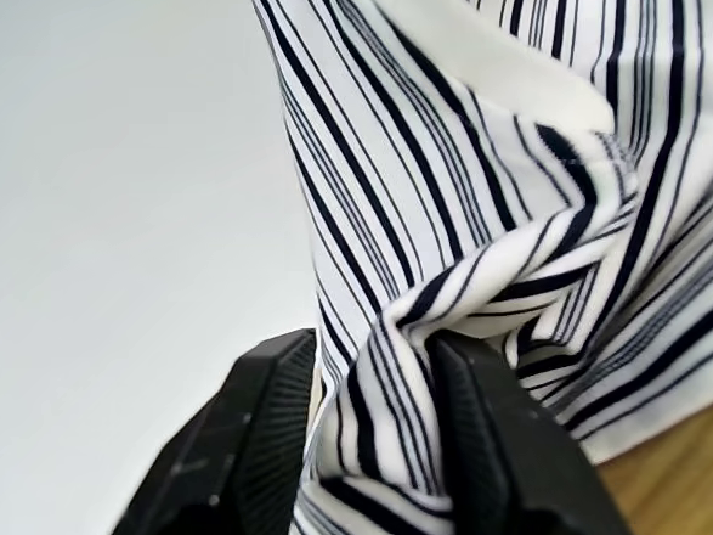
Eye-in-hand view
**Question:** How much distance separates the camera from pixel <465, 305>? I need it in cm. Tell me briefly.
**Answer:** About 8.1cm from the camera.

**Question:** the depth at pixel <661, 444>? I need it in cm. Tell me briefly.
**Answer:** About 8.7cm from the camera.

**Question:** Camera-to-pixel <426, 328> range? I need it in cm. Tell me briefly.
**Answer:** Its depth is about 8.1cm.

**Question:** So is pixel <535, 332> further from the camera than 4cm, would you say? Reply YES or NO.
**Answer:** YES

